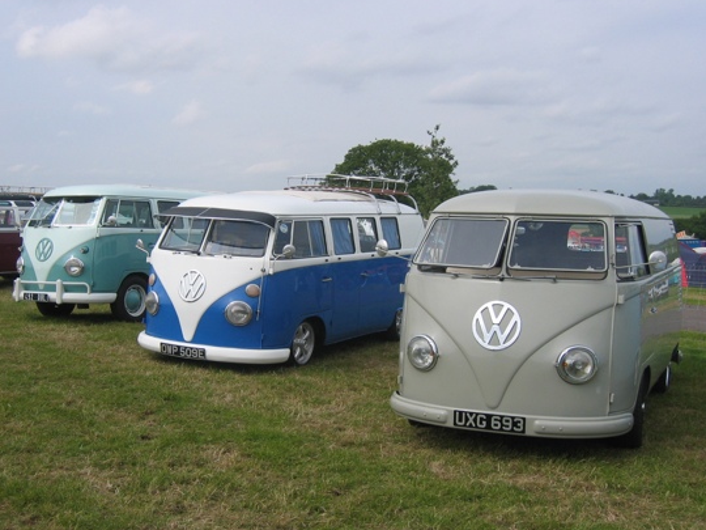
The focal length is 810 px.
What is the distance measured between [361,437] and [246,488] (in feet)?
5.35

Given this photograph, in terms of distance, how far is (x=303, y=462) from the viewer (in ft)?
21.0

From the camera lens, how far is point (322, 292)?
10.6 metres

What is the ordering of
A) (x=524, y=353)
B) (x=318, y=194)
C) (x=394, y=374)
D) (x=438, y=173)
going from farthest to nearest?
(x=438, y=173) > (x=318, y=194) > (x=394, y=374) > (x=524, y=353)

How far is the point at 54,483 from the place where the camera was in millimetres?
5731

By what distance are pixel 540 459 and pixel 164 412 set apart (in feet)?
11.4

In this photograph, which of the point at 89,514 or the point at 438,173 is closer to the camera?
the point at 89,514

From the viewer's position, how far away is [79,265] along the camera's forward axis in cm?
1273

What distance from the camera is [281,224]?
10.1 m

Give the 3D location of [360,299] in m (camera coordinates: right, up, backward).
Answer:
(0.10, -0.48, -11.44)

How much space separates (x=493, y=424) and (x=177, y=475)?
251 centimetres

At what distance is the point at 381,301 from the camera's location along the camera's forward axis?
1198 centimetres

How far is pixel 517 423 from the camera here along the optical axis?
6496mm

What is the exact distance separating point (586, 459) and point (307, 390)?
328 cm

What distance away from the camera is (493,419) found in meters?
6.56

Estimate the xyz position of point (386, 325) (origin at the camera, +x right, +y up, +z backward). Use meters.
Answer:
(0.50, -0.91, -12.26)

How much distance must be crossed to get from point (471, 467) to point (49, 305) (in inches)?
374

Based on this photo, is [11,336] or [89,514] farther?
[11,336]

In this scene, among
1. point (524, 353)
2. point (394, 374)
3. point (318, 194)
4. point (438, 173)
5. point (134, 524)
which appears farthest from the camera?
point (438, 173)

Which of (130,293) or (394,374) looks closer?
(394,374)

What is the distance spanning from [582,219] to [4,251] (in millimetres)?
14808

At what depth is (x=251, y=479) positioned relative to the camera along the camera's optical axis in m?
5.96

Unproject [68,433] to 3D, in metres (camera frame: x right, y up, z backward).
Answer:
(-2.43, -1.44, -6.91)
